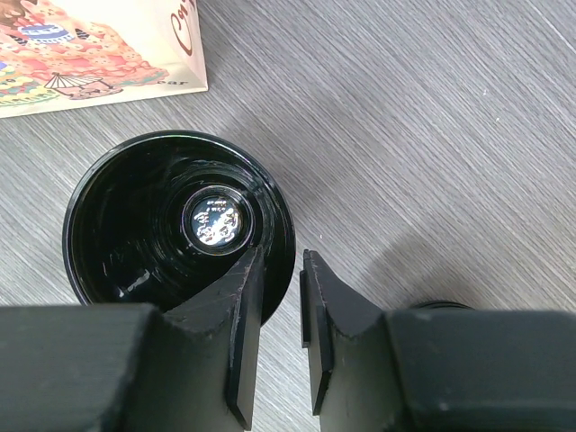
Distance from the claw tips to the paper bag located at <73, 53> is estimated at 14.7cm.
